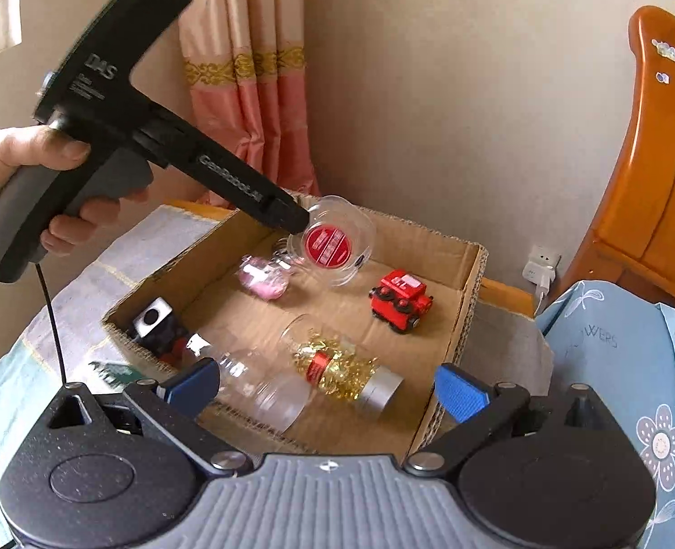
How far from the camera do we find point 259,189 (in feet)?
0.463

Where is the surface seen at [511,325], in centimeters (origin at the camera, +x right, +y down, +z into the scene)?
(19.1, 5.4, 33.0)

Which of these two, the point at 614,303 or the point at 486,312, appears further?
the point at 614,303

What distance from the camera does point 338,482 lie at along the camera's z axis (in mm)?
51

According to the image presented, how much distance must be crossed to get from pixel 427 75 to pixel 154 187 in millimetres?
681

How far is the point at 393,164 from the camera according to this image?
866 millimetres

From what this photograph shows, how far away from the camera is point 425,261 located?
0.350 meters

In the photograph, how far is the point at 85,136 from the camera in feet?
0.361

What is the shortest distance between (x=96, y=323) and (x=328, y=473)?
37.0 centimetres

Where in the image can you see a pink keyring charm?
(264, 280)

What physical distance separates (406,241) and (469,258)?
2.68 inches

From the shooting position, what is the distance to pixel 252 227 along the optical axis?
0.373 metres

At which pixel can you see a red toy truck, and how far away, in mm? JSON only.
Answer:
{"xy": [401, 300], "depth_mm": 292}

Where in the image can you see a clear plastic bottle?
(259,382)

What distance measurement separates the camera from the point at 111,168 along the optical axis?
0.431ft

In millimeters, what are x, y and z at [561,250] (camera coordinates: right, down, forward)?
(597, -69, 749)

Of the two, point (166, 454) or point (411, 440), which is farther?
point (411, 440)

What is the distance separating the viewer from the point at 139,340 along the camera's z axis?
0.232m

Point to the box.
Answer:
[471,282]

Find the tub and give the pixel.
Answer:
[336,242]

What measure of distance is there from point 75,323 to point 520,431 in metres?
0.422

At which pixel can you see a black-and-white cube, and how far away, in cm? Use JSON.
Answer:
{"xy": [153, 318], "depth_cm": 24.3}

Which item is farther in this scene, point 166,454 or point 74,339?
point 74,339
